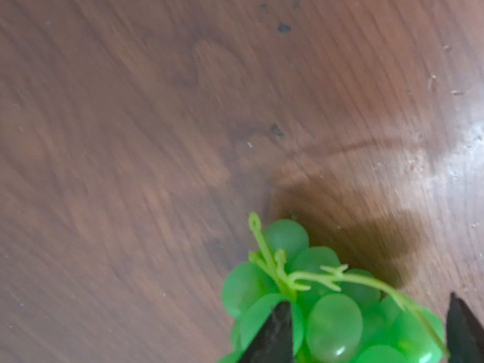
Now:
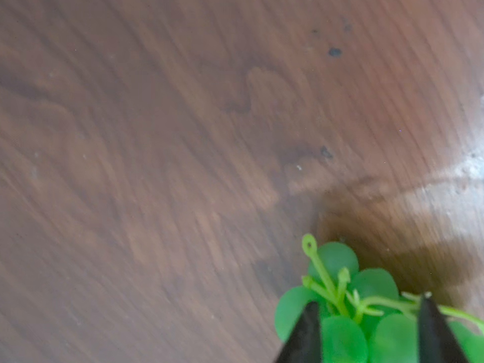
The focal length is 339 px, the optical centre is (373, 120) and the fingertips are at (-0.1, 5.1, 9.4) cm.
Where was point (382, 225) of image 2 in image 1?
[333, 203]
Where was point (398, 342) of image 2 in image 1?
[336, 319]
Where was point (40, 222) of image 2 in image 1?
out of view
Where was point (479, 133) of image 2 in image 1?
[426, 114]
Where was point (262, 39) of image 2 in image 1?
[209, 11]
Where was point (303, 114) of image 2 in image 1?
[252, 90]
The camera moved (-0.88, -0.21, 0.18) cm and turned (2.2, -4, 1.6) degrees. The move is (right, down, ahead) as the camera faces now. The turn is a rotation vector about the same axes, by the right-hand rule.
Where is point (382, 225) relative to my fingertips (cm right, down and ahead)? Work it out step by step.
In image 1: (333, 203)
Lens distortion: small
With the camera's turn undone = (333, 203) rotated by (-2.2, 4, -1.6) degrees = (359, 217)
Parallax in x = 359 - 382 = -23 px
Pixels from centre = 359 - 373 = -14 px
Depth = (focal length * move right - pixels from centre * move ahead) / parallax = (339 * (-0.88) - (-14) * 0.18) / (-23) = (-298.32 - (-2.52)) / (-23) = -295.8 / (-23) = 12.9 cm
Right of the camera ~ 0.3 cm
Down from the camera ~ 3.7 cm
Offset = (right, down, depth) - fingertips = (0.3, 3.7, 12.9) - (-0.1, 5.1, 9.4) = (0.4, -1.4, 3.5) cm
Would the fingertips close on that exact spot? no
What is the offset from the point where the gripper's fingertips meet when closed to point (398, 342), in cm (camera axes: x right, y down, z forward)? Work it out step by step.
In image 1: (336, 319)
Lens distortion: small
With the camera's turn undone = (336, 319) rotated by (-2.2, 4, -1.6) degrees = (365, 337)
Parallax in x = 365 - 398 = -33 px
Pixels from centre = 365 - 373 = -8 px
Depth = (focal length * move right - pixels from centre * move ahead) / parallax = (339 * (-0.88) - (-8) * 0.18) / (-33) = (-298.32 - (-1.44)) / (-33) = -296.88 / (-33) = 9.0 cm
Right of the camera ~ 0.7 cm
Down from the camera ~ 5.5 cm
Offset = (right, down, depth) - fingertips = (0.7, 5.5, 9.0) - (-0.1, 5.1, 9.4) = (0.8, 0.4, -0.4) cm
Would the fingertips close on that exact spot? yes
